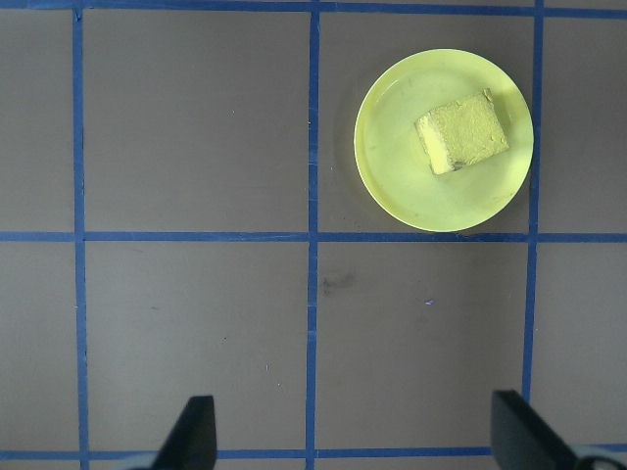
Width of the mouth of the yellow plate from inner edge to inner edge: 17.3cm
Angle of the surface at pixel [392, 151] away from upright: 89 degrees
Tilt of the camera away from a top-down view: 4 degrees
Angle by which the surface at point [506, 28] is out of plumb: 90 degrees
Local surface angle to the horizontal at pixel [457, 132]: 4 degrees
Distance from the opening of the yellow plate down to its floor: 1.4cm
